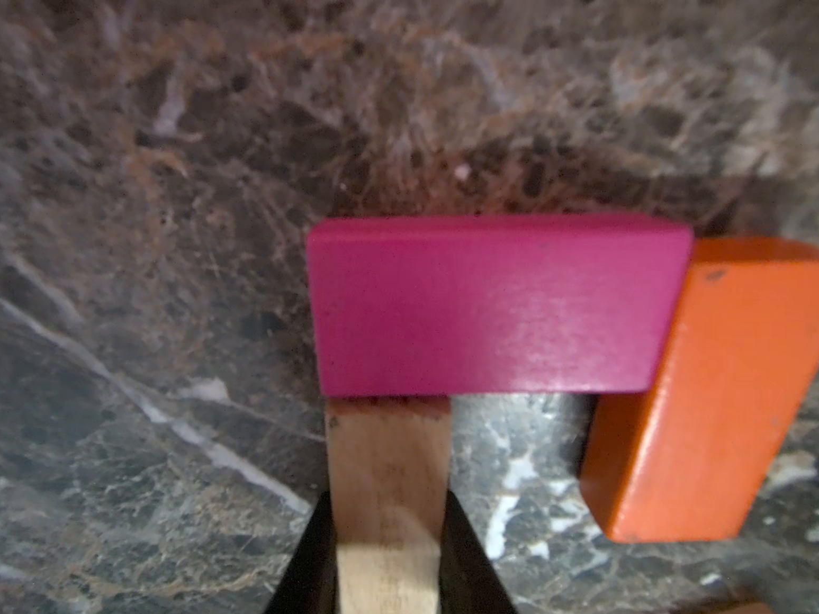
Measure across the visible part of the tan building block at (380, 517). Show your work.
Actual size ≈ 2.4 cm
Endpoints: (332, 518), (444, 516)
Size in the image = √((444 − 332)² + (518 − 516)²) = 112 px
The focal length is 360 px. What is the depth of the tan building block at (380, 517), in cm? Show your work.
Distance = focal length × actual size / size in the image = 360 × 2.4 / 112 = 7.7 cm
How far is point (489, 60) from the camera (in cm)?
5.9
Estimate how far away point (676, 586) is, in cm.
10.8
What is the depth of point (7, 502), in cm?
10.0
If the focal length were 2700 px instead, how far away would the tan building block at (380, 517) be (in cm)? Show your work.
Distance = focal length × actual size / size in the image = 2700 × 2.4 / 112 = 57.9 cm
